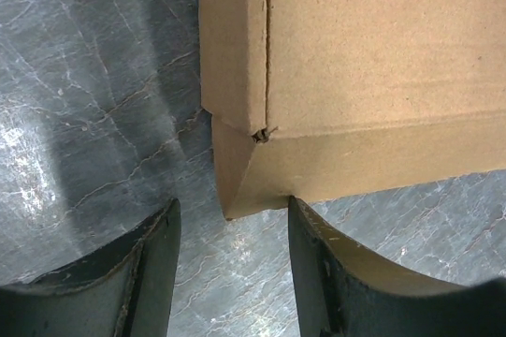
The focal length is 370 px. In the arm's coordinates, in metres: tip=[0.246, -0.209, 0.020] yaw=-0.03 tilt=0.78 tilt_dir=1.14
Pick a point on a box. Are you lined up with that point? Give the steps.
Box: at (383, 49)
Spot straight below the gripper: (232, 209)
Offset right in the image ≈ 0.032 m
Offset up in the image ≈ 0.059 m
Image right, in the arm's axes = (cos(yaw), sin(yaw)) = (cos(-0.03), sin(-0.03)) = (1.000, -0.030)
Image up, in the arm's axes = (-sin(yaw), cos(yaw)) = (0.030, 1.000)
Move = offset right × image right + offset up × image up = 0.032 × (1.000, -0.030) + 0.059 × (0.030, 1.000) = (0.034, 0.058) m
Goal = tip + move = (0.246, -0.209) + (0.034, 0.058) = (0.280, -0.151) m
Distance to move = √(0.034² + 0.058²) = 0.067 m
Lined up (within 0.02 m)? 0.067 ≥ 0.02, so no
